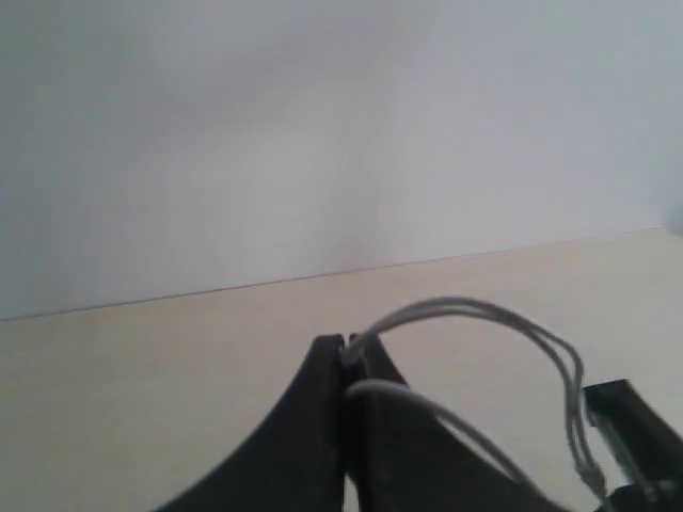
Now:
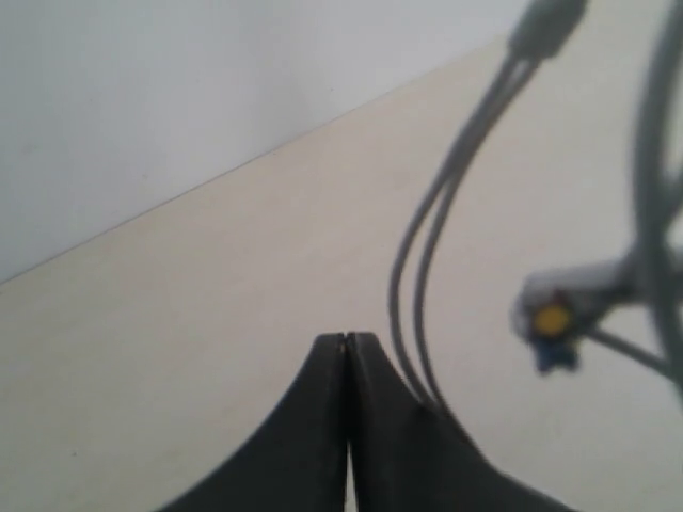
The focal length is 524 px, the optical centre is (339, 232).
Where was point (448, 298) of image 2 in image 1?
hidden
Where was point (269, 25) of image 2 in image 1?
[368, 183]
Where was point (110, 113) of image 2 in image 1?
[210, 210]
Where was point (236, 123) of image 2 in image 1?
[307, 250]
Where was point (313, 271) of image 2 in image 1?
hidden
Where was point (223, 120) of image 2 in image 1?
[298, 244]
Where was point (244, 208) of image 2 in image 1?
[287, 329]
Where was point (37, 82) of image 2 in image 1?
[166, 169]
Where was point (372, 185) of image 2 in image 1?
[411, 350]
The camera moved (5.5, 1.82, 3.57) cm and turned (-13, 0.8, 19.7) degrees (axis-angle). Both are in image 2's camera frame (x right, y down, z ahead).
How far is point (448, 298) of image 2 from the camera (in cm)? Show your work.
Match in image 1: hidden, so can't triangulate
Estimated depth: about 47.3 cm
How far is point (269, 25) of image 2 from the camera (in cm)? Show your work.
Match in image 1: (368, 183)
Lens distortion: small
With the camera's turn undone = (368, 183) rotated by (13, -0.8, -19.7) degrees = (322, 55)
Parallax in x = 322 - 269 = 53 px
Pixels from centre = 322 - 339 = -17 px
Depth = (focal length * move right - pixels from centre * move ahead) / parallax = (524 * 5.5 - (-17) * 3.57) / 53 = (2882 - (-60.69)) / 53 = 2942.69 / 53 = 55.5 cm
